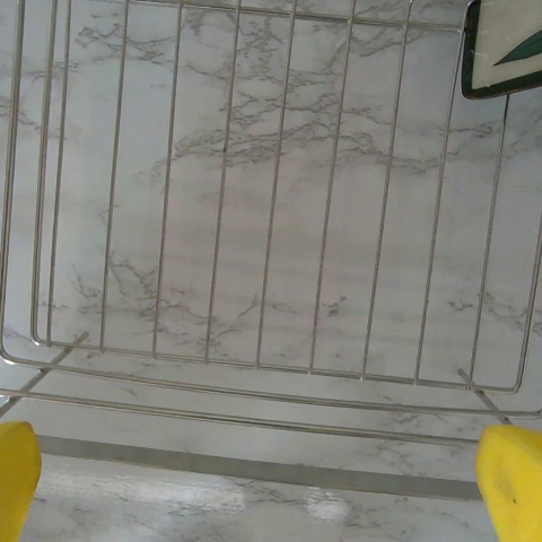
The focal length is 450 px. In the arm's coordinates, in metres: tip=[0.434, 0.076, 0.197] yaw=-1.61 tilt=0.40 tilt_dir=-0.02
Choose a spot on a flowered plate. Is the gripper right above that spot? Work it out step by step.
Flowered plate: at (531, 45)
Going straight down, the gripper lands at: (260, 325)
Gap right in the picture ≈ 0.125 m
Gap up in the picture ≈ 0.138 m
Picture right, in the arm's axes = (cos(yaw), sin(yaw)) = (cos(-1.61), sin(-1.61)) = (-0.039, -0.999)
Picture up, in the arm's axes = (-sin(yaw), cos(yaw)) = (0.999, -0.039)
Move = gap right · picture right + gap up · picture up = 0.125 · (-0.039, -0.999) + 0.138 · (0.999, -0.039) = (0.133, -0.130) m
Target = tip + move = (0.434, 0.076) + (0.133, -0.130) = (0.567, -0.054) m
Length of the move = √(0.133² + (-0.130)²) = 0.186 m
Lined up (within 0.02 m)? 0.186 ≥ 0.02, so no
